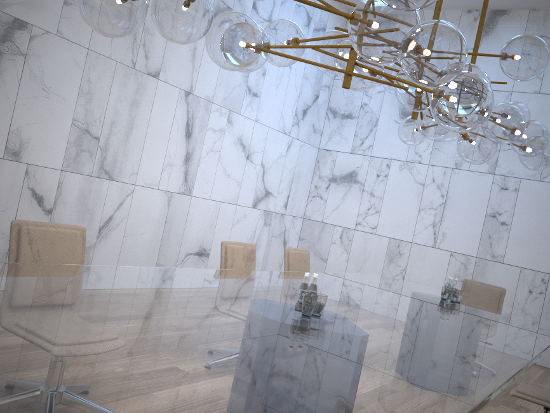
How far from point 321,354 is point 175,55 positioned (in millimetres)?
5227

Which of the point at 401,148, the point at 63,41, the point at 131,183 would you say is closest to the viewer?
the point at 63,41

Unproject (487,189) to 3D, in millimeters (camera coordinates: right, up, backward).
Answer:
(3140, 249, -8280)

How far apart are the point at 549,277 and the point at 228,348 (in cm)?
696

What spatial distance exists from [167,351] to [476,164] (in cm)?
301

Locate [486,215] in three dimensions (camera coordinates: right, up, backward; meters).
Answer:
(3.12, -0.13, -8.25)

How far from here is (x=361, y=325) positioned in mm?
3033

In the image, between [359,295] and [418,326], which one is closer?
[418,326]

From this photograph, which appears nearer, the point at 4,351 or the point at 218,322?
the point at 4,351

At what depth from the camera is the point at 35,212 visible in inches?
218

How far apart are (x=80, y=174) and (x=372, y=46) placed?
14.5 ft

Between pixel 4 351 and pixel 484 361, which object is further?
pixel 484 361

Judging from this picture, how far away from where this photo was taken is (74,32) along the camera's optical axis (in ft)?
18.1

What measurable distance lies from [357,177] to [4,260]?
5.75 meters

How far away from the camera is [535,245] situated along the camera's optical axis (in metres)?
7.85

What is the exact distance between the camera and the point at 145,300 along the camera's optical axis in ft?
8.22

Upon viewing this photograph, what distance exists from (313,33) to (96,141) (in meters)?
4.51

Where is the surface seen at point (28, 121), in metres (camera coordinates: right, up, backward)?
(-2.31, 0.79, -5.29)

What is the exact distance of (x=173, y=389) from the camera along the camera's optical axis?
1499mm

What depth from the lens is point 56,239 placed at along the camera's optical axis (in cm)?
324

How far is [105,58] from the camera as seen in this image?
587 cm

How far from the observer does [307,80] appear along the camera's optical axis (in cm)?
917

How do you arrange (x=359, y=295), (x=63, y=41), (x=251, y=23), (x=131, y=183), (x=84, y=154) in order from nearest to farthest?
(x=251, y=23) → (x=359, y=295) → (x=63, y=41) → (x=84, y=154) → (x=131, y=183)
